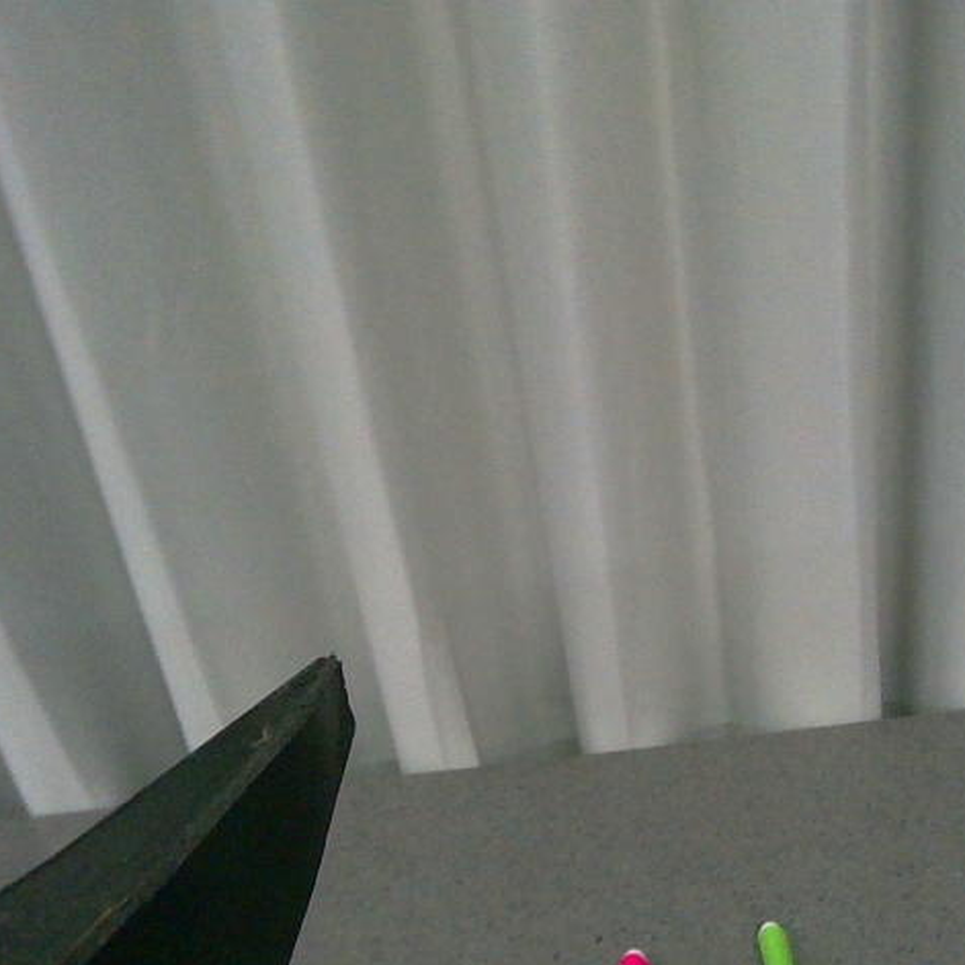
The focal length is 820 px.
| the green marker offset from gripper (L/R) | 8.4 centimetres to the right |
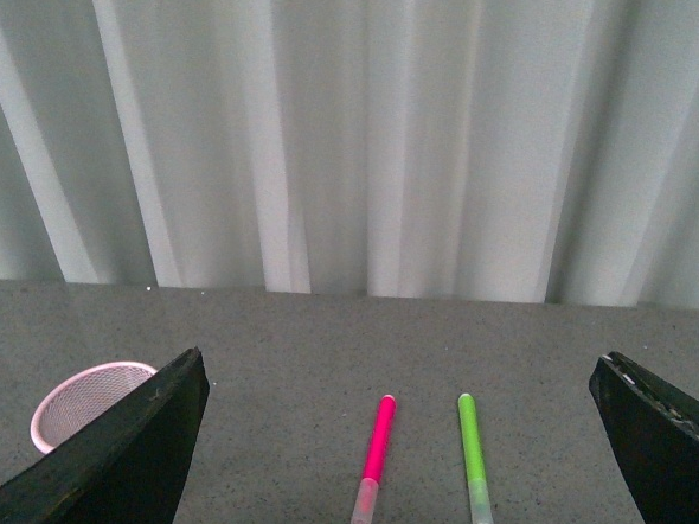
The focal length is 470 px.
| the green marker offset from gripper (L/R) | 10.1 centimetres to the right |
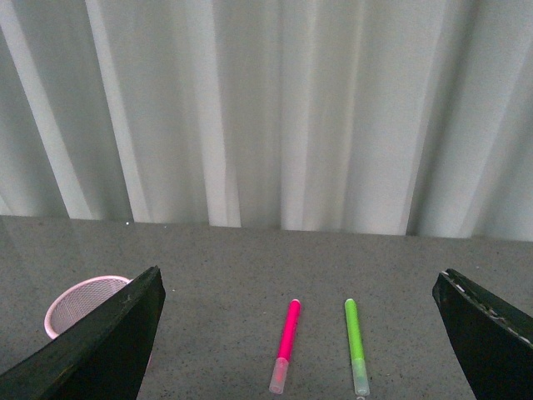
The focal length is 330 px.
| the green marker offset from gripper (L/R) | 10.3 centimetres to the right |
